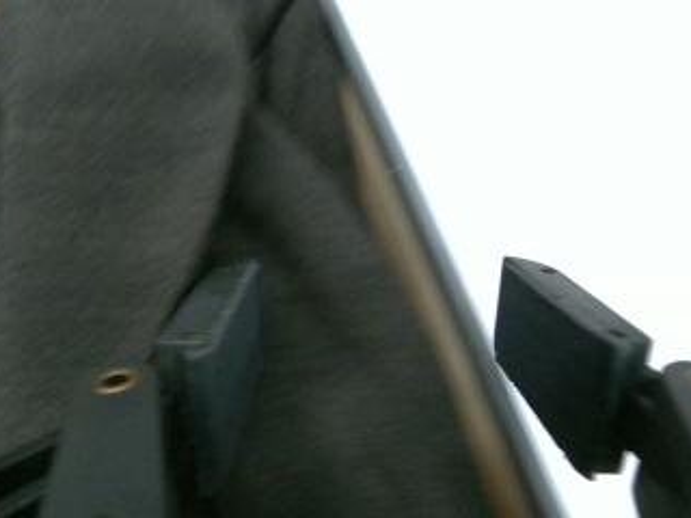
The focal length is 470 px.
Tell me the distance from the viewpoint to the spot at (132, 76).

~11.5 centimetres

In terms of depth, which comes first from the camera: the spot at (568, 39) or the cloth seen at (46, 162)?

The cloth seen at (46, 162)

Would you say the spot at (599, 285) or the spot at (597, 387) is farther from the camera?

The spot at (599, 285)

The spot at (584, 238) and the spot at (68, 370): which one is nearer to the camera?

The spot at (68, 370)

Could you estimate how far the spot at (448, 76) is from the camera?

~23.8 centimetres

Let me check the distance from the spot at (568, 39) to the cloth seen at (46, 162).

~25.4 centimetres

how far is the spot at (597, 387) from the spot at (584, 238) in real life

~15.4 centimetres

